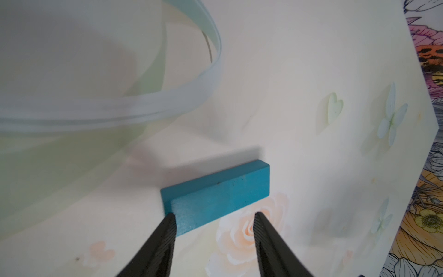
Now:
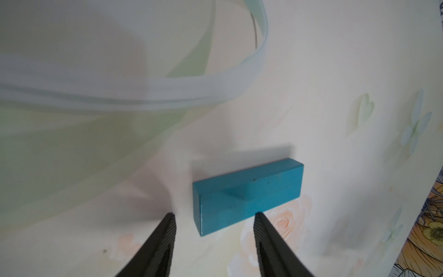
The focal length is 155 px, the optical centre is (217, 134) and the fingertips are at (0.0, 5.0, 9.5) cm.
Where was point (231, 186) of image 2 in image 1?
[197, 190]
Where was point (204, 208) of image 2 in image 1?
[174, 212]
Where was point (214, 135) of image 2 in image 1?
[178, 144]
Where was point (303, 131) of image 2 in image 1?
[270, 133]
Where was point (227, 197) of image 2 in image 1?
[193, 200]
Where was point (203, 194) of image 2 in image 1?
[171, 200]
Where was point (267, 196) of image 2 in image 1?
[234, 197]
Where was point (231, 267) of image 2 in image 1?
[210, 267]
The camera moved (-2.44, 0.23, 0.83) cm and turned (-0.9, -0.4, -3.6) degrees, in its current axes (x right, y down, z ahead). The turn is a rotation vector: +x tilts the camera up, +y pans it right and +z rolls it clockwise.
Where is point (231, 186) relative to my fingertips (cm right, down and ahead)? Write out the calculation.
Same point in image 1: (197, 190)
Lens distortion: small
With the camera's turn undone = (197, 190) rotated by (0.9, 0.4, 3.6) degrees = (195, 186)
Disparity in x = 195 - 231 = -36 px
Pixels from centre = 195 - 217 = -22 px
Depth = (focal length * move right - pixels from centre * move ahead) / disparity = (155 * (-2.44) - (-22) * 0.83) / (-36) = (-378.2 - (-18.26)) / (-36) = -359.94 / (-36) = 10.0 cm
Right of the camera: about 0.9 cm
Down from the camera: about 3.1 cm
From the fingertips = (right, down, depth) - fingertips = (0.9, 3.1, 10.0) - (0.0, 5.0, 9.5) = (0.9, -1.9, 0.5) cm
Between the fingers? maybe
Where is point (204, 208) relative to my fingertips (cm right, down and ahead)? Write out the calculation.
Same point in image 1: (174, 212)
Lens distortion: small
With the camera's turn undone = (174, 212) rotated by (0.9, 0.4, 3.6) degrees = (171, 206)
Disparity in x = 171 - 204 = -33 px
Pixels from centre = 171 - 217 = -46 px
Depth = (focal length * move right - pixels from centre * move ahead) / disparity = (155 * (-2.44) - (-46) * 0.83) / (-33) = (-378.2 - (-38.18)) / (-33) = -340.02 / (-33) = 10.3 cm
Right of the camera: about -0.9 cm
Down from the camera: about 4.6 cm
From the fingertips = (right, down, depth) - fingertips = (-0.9, 4.6, 10.3) - (0.0, 5.0, 9.5) = (-0.9, -0.4, 0.8) cm
Between the fingers? maybe
